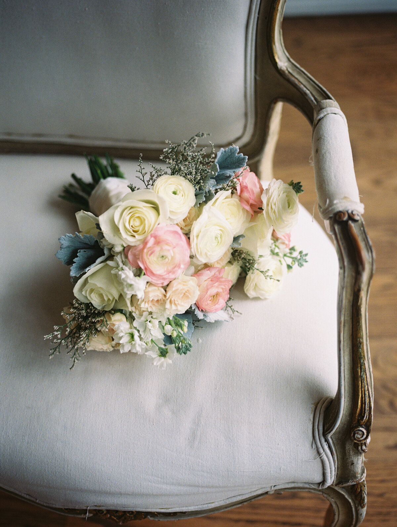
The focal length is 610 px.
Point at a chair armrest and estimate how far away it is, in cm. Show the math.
Location: (349, 293)
Edge pixels: (331, 101), (357, 480)
Span in the image = sqrt((357 - 331)^2 + (480 - 101)^2) = 380 px
Actual span ≈ 41.5 cm
Depth = focal length * actual span / span in the image = 610 * 41.5 / 380 = 66.6 cm
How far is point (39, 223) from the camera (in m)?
0.903
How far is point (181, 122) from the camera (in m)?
0.932
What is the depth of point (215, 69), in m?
0.870
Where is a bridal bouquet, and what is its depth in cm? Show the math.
Location: (169, 250)
Edge pixels: (47, 336), (292, 182)
Span in the image = sqrt((292 - 47)^2 + (336 - 182)^2) = 289 px
Actual span ≈ 32.8 cm
Depth = focal length * actual span / span in the image = 610 * 32.8 / 289 = 69.2 cm
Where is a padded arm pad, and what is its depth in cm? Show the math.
Location: (333, 162)
Edge pixels: (326, 101), (339, 210)
Span in the image = sqrt((339 - 326)^2 + (210 - 101)^2) = 110 px
Actual span ≈ 12.6 cm
Depth = focal length * actual span / span in the image = 610 * 12.6 / 110 = 69.9 cm
